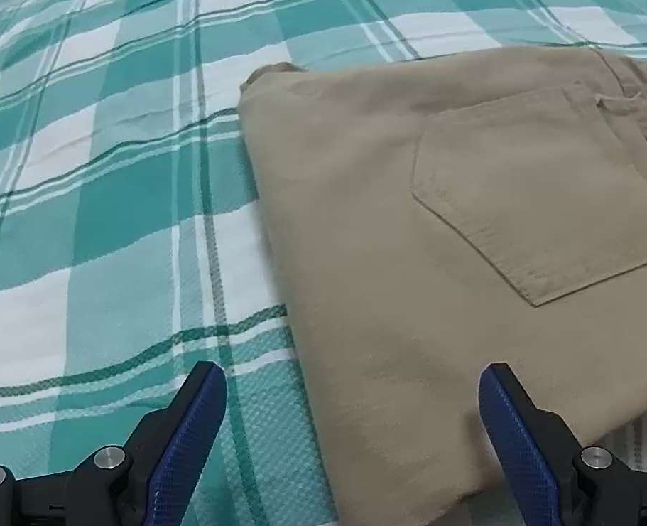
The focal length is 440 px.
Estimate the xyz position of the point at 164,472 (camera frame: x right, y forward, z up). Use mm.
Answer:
(-31, 75, -41)

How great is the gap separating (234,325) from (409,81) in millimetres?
154

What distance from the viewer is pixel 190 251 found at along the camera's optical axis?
0.23m

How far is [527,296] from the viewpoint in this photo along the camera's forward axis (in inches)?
5.95

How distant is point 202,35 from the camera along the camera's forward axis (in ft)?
1.18

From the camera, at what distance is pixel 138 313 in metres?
0.21

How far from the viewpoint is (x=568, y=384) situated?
133mm

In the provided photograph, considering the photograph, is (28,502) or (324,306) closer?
(28,502)

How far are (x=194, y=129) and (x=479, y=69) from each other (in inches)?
7.67

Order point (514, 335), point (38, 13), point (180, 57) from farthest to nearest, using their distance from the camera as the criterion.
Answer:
1. point (38, 13)
2. point (180, 57)
3. point (514, 335)

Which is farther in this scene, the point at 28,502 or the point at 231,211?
the point at 231,211

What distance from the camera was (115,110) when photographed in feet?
1.05

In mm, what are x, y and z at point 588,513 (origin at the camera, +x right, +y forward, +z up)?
(47, 58, -46)

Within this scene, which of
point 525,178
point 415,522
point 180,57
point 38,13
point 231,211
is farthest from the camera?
point 38,13

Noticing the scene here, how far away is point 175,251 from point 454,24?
0.30 m

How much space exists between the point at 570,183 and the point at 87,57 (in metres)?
0.45

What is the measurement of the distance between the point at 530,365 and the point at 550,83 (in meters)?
0.17

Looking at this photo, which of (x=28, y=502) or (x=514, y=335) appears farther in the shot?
(x=514, y=335)

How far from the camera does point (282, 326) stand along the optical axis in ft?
0.62

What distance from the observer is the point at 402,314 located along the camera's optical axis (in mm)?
152

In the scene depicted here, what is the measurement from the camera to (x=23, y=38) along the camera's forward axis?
0.44 meters

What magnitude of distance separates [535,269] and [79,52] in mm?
477

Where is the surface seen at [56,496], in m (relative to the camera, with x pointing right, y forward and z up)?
(-0.055, 0.067, -0.047)
